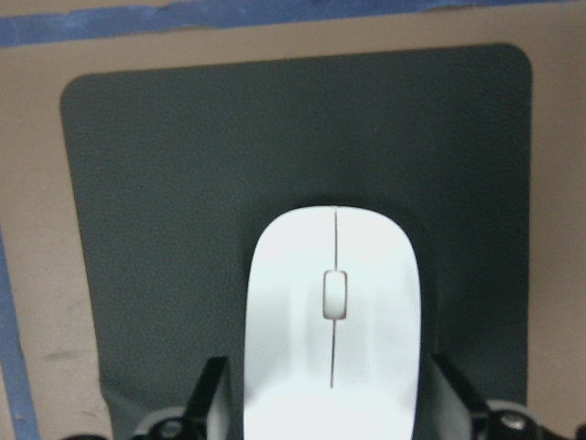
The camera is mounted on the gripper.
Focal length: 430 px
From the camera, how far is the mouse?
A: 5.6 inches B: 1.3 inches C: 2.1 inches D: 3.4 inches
A

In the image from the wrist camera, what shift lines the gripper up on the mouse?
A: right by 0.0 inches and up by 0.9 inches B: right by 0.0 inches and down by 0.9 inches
A

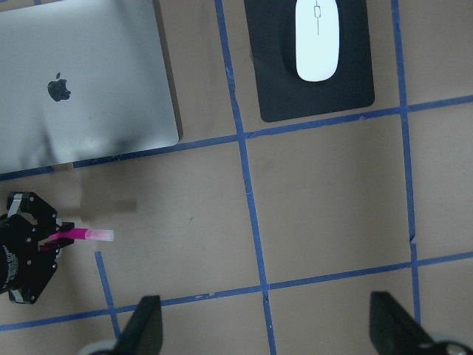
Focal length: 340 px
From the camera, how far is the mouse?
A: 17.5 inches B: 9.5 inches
A

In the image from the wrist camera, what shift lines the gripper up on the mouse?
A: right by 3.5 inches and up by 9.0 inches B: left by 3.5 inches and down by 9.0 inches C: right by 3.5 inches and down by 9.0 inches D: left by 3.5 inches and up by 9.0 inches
A

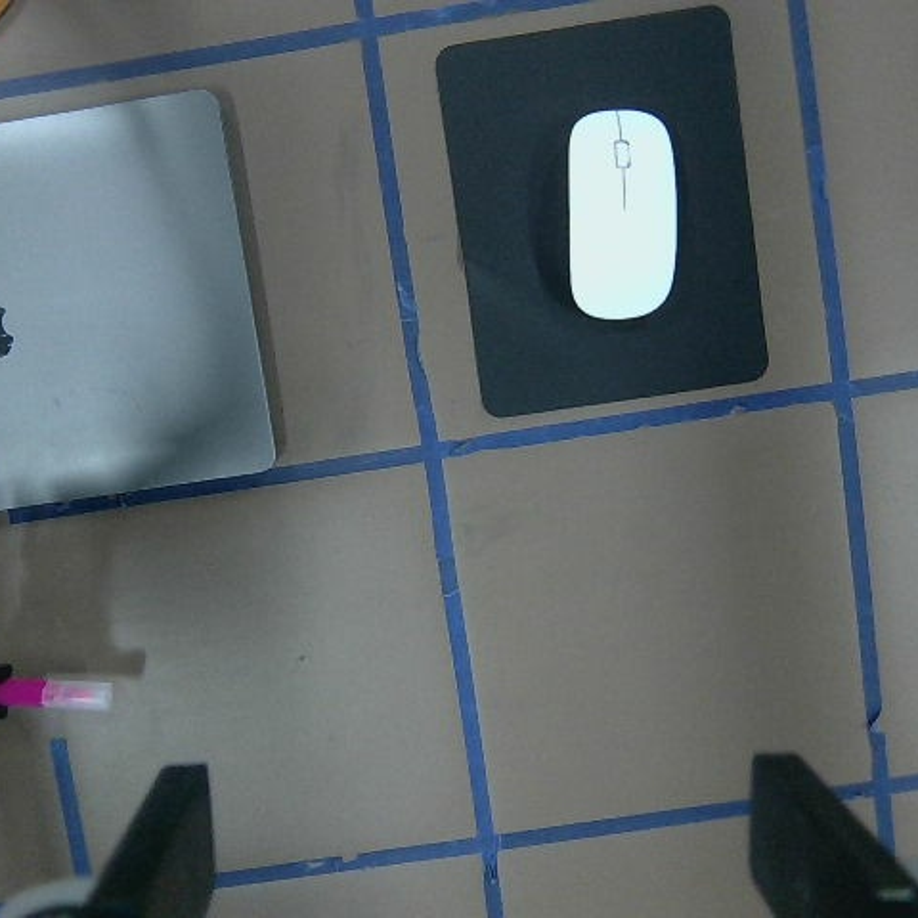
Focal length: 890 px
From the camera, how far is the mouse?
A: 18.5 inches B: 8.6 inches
A

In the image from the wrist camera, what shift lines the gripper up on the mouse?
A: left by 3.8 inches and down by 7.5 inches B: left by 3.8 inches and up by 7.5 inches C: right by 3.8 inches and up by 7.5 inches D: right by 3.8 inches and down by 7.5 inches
C

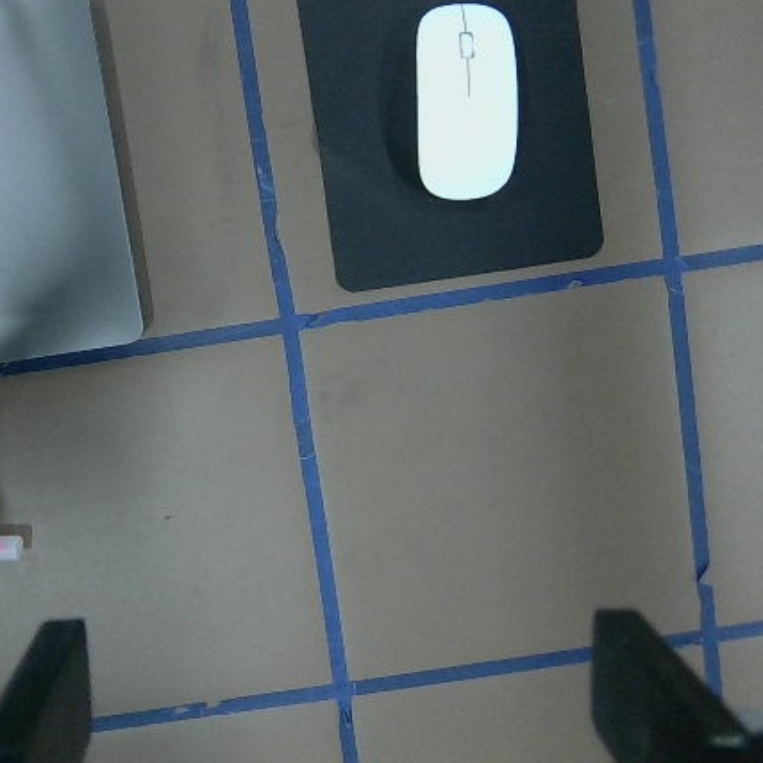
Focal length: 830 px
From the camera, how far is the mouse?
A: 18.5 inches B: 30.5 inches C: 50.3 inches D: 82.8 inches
A

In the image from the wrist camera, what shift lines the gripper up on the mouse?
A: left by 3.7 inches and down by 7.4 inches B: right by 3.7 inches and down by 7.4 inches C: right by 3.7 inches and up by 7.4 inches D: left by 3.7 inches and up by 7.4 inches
C

